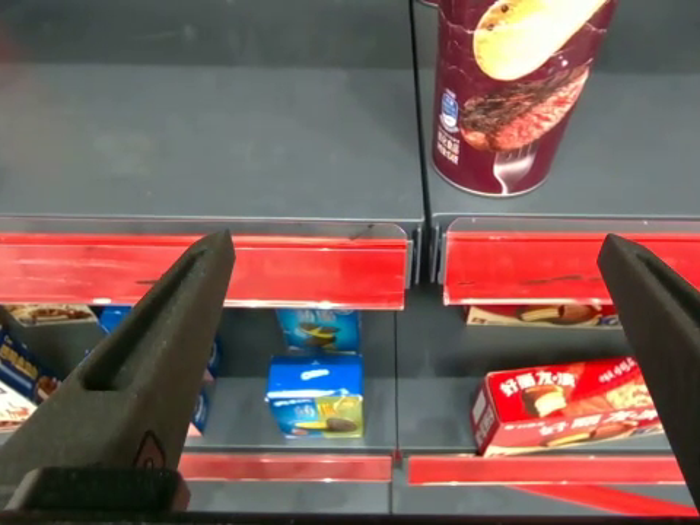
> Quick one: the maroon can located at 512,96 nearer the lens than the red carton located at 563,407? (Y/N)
Y
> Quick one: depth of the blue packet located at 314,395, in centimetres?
47.1 centimetres
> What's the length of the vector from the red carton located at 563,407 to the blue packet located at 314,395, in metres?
0.250 metres
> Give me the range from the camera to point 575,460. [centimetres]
52.7 centimetres
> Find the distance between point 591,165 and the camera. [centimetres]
24.7 centimetres
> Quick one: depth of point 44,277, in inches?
10.1 inches
